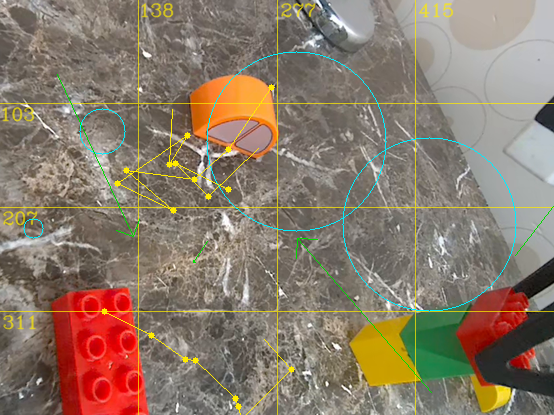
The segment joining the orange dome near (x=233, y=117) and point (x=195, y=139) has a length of 30 millimetres.
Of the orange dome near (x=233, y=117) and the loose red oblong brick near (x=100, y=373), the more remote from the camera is the orange dome.
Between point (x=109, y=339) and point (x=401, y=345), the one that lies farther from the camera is point (x=401, y=345).
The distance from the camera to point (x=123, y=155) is 251 millimetres.
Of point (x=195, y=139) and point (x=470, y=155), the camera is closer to point (x=195, y=139).
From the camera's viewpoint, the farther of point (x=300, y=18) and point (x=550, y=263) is point (x=300, y=18).
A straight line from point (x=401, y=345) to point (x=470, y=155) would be 532 millimetres long.
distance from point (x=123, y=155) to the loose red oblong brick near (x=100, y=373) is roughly 120 millimetres
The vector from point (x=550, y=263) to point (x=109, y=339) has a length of 272 millimetres.
